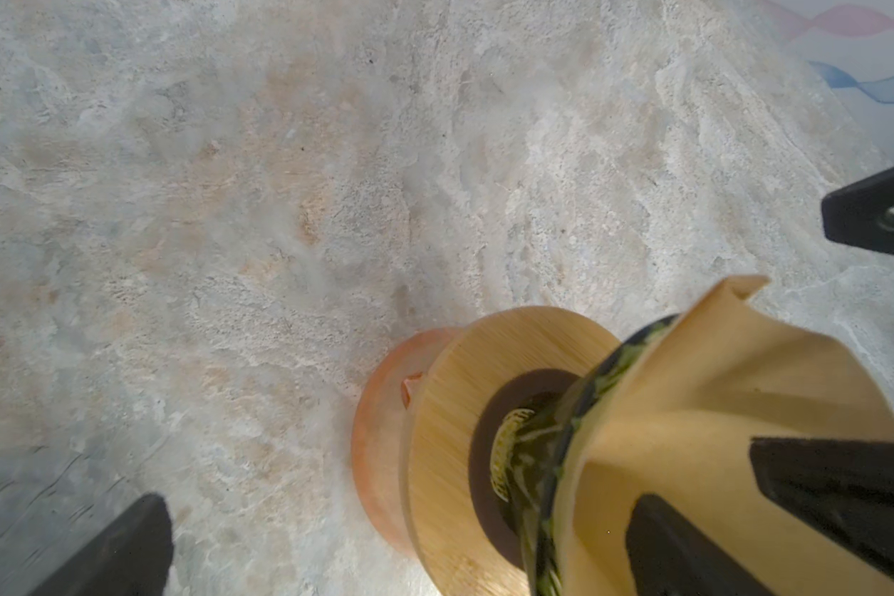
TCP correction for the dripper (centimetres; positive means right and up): (3.0, 1.0)
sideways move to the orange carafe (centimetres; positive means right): -1.1
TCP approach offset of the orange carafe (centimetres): 9.4
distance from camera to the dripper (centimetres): 9.1
